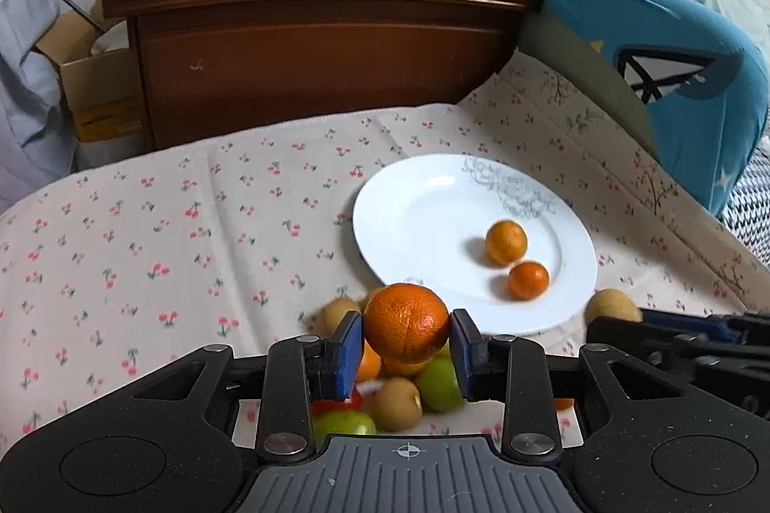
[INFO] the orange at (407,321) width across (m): 0.029
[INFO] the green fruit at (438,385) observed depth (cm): 22.3
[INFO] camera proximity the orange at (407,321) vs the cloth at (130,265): orange
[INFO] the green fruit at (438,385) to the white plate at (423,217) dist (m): 0.161
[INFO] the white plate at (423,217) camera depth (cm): 35.3
